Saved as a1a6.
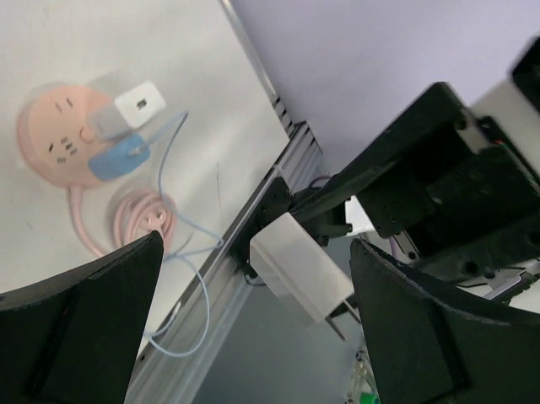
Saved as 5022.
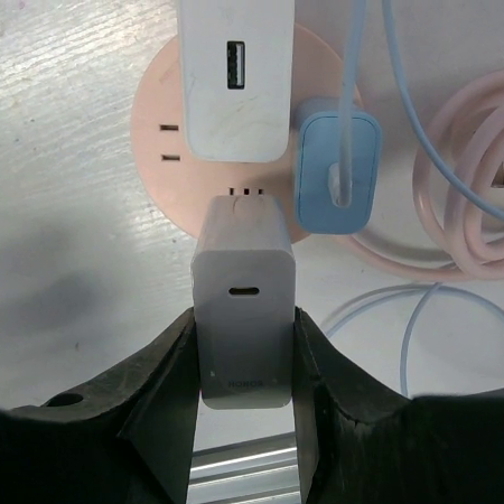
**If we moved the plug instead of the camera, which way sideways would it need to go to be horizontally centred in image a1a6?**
Right.

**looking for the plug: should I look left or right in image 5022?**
Right.

